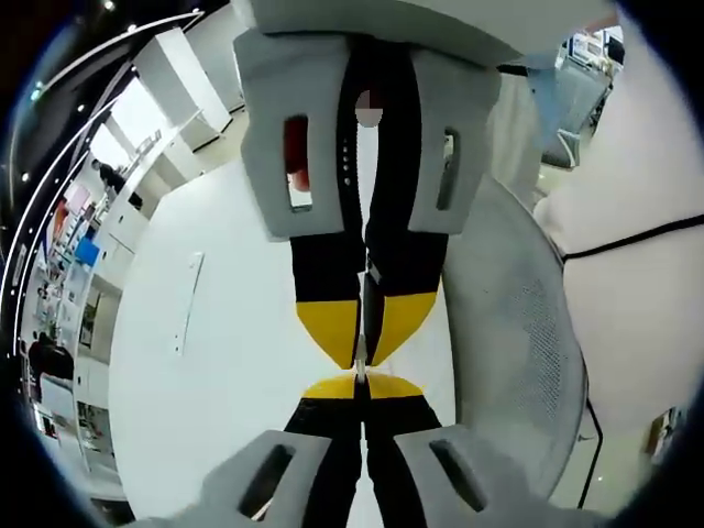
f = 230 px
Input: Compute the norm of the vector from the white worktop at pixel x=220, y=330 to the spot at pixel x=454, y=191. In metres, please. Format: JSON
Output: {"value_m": 0.496}
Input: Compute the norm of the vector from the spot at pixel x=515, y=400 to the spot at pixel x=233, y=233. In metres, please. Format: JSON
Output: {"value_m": 0.670}
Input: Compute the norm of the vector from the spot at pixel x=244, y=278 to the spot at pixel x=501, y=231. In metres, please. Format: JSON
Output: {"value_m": 0.482}
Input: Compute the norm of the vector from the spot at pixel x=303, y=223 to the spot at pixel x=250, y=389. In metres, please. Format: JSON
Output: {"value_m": 0.406}
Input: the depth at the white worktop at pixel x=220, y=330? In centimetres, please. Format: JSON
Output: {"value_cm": 41.2}
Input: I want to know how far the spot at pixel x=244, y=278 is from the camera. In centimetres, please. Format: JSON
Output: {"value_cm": 45.9}
